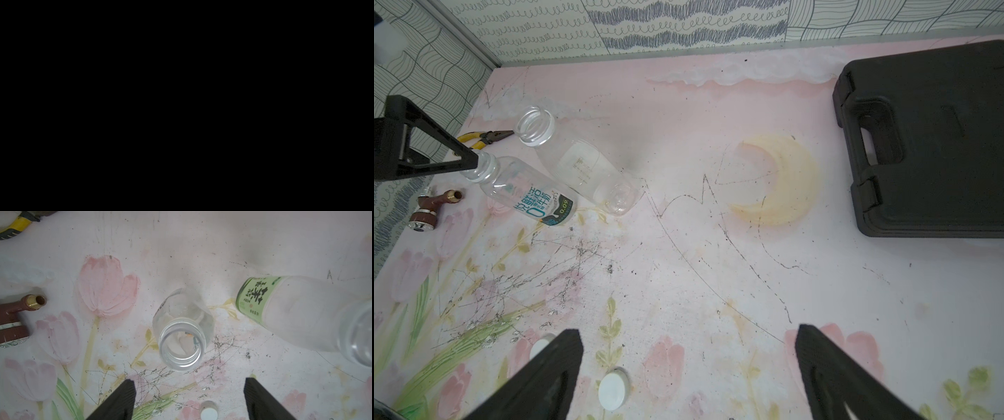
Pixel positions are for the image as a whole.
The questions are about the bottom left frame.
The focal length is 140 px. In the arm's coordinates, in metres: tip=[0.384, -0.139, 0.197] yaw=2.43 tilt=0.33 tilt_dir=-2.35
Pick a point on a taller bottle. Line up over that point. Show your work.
Taller bottle: at (296, 315)
Where the gripper would land: (189, 363)
Gap right in the picture ≈ 0.089 m
Gap up in the picture ≈ 0.040 m
Picture right, in the arm's axes = (cos(yaw), sin(yaw)) = (cos(2.43), sin(2.43)) = (-0.757, 0.653)
Picture up, in the arm's axes = (-sin(yaw), cos(yaw)) = (-0.653, -0.757)
Move = gap right × picture right + gap up × picture up = 0.089 × (-0.757, 0.653) + 0.040 × (-0.653, -0.757) = (-0.093, 0.028) m
Goal = tip + move = (0.384, -0.139) + (-0.093, 0.028) = (0.291, -0.111) m
Distance to move = √((-0.093)² + 0.028²) = 0.097 m
Already lined up (within 0.02 m)? 0.097 ≥ 0.02, so no
